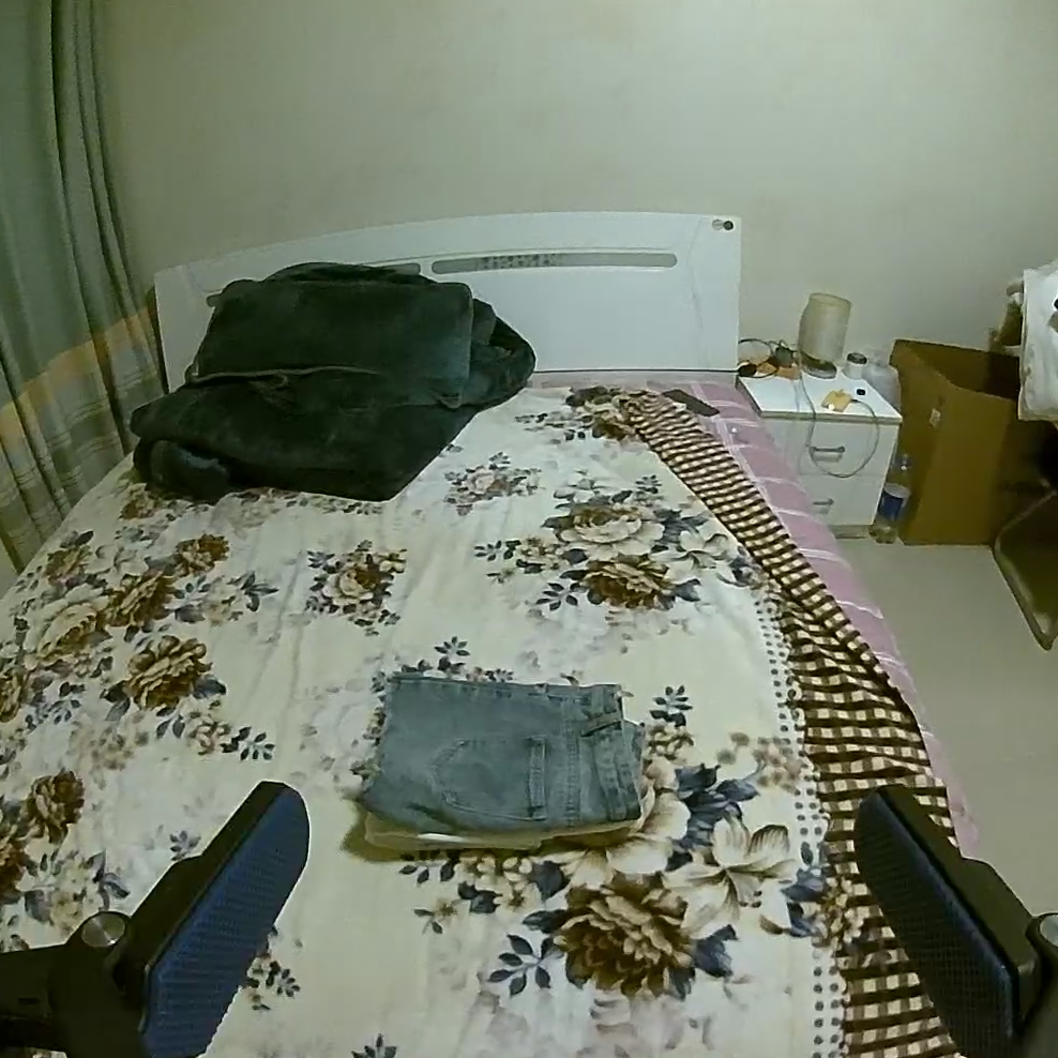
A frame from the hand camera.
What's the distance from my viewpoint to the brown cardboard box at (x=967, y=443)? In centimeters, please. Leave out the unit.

171.6

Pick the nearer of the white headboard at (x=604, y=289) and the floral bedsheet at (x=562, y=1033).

floral bedsheet

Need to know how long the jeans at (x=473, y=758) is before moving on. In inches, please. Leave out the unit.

12.1

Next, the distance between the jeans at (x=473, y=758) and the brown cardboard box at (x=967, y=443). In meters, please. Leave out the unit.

1.762

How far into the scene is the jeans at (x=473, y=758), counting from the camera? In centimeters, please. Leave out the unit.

75.5

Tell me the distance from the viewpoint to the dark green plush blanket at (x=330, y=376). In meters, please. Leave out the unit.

1.364

